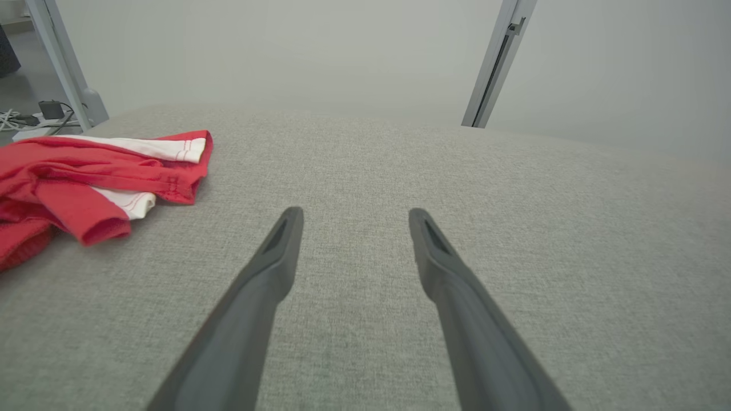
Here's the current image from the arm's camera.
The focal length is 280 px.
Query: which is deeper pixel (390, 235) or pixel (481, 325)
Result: pixel (390, 235)
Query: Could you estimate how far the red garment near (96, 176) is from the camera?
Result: approx. 184mm
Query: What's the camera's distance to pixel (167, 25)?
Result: approx. 607mm
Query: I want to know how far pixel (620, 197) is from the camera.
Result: approx. 281mm
